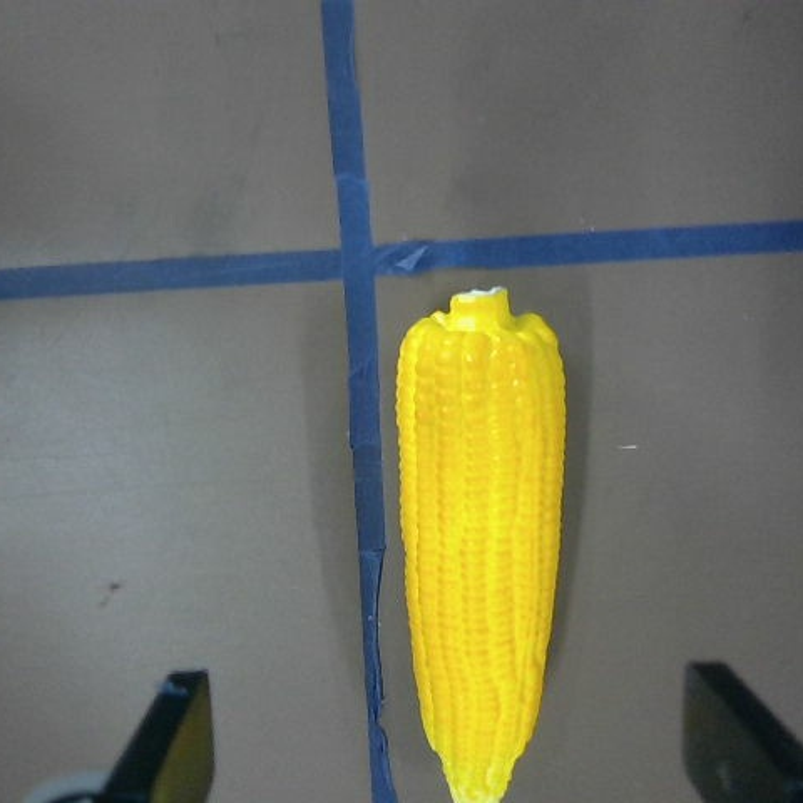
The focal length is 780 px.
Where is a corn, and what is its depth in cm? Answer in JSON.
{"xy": [479, 372], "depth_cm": 21.6}
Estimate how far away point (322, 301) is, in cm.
25.3
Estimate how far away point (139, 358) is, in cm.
25.6
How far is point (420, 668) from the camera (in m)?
0.255
